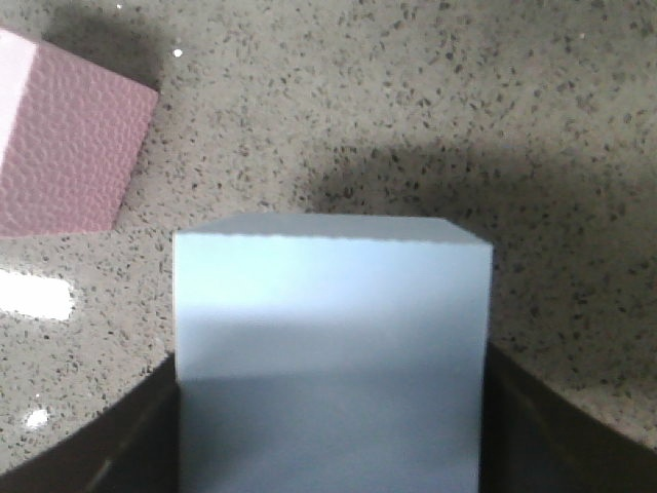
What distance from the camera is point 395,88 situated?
176 millimetres

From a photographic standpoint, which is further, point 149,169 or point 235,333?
point 149,169

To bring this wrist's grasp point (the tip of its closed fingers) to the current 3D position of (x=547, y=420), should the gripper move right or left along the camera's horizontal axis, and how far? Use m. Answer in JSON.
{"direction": "right", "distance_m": 0.030}

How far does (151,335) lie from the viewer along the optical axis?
0.20m

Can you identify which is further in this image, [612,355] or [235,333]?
[612,355]

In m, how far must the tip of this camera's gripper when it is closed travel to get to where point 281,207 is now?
0.09

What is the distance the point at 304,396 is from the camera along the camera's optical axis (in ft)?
0.32

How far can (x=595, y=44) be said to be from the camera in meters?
0.16

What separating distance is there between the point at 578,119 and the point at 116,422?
0.15 meters

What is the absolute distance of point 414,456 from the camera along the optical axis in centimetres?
9.6

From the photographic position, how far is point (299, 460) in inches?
3.83

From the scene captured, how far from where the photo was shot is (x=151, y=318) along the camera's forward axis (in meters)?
0.20

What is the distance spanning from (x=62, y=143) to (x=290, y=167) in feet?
0.25

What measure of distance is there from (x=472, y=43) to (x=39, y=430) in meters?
0.23

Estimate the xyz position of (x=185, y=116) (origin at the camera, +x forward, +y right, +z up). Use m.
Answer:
(0.197, -0.054, 0.046)

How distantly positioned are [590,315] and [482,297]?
0.09m

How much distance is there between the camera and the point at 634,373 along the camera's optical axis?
0.16 meters

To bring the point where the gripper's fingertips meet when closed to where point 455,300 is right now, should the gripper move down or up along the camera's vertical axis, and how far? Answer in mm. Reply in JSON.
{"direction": "up", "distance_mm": 20}

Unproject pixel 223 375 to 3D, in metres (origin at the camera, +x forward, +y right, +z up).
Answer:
(0.097, -0.019, -0.027)

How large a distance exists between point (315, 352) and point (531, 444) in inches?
1.54

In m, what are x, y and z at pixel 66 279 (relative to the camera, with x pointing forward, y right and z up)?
(0.214, -0.109, -0.019)

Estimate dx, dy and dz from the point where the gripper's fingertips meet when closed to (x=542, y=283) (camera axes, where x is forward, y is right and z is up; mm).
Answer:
(50, 68, 16)

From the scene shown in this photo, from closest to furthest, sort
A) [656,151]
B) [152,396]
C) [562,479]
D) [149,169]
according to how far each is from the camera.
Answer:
[562,479], [152,396], [656,151], [149,169]

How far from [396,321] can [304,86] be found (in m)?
0.12

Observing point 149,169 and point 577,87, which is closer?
point 577,87

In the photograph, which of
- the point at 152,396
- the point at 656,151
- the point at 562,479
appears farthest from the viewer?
the point at 656,151

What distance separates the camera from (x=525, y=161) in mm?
166
